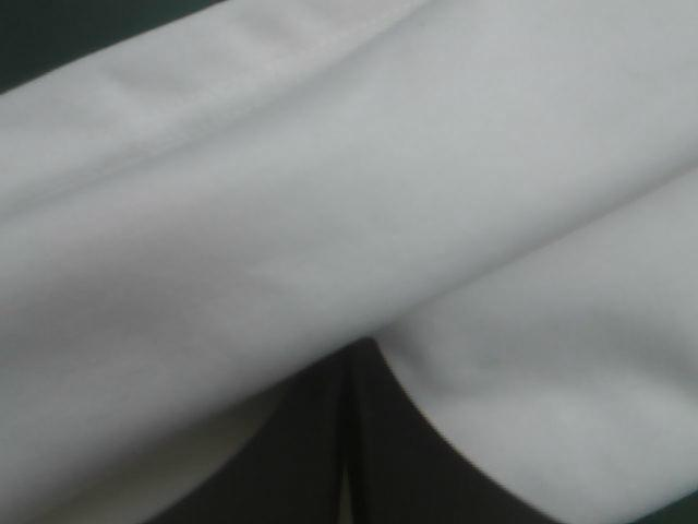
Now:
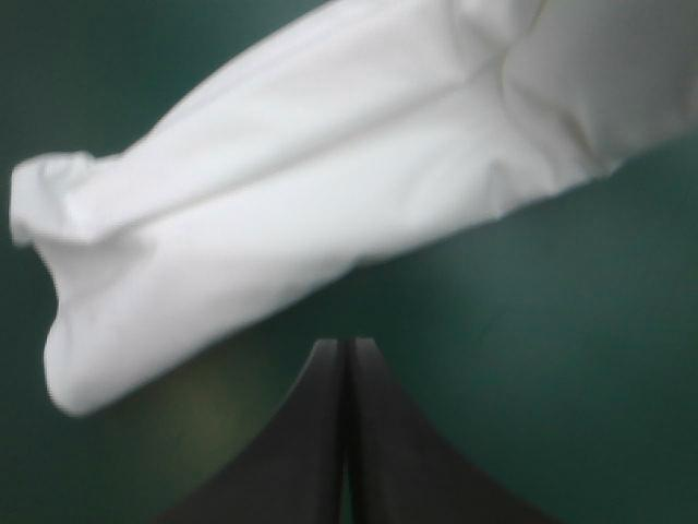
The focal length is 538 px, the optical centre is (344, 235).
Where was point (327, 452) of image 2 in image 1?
on the gripper
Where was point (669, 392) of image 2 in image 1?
out of view
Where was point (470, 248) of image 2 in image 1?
out of view
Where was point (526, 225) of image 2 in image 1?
out of view
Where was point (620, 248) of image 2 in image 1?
out of view
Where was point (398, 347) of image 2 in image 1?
out of view
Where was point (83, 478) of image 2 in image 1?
out of view
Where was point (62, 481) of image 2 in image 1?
out of view
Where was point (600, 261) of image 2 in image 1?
out of view
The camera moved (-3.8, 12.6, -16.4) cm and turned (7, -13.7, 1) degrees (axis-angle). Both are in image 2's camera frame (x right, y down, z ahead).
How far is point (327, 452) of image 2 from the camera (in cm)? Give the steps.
Same point in image 1: it moves with the camera, so can't triangulate
Depth by eye ~ 7.5 cm
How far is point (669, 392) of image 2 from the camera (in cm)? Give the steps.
Same point in image 1: out of view, so can't triangulate
Depth by eye ~ 27.5 cm
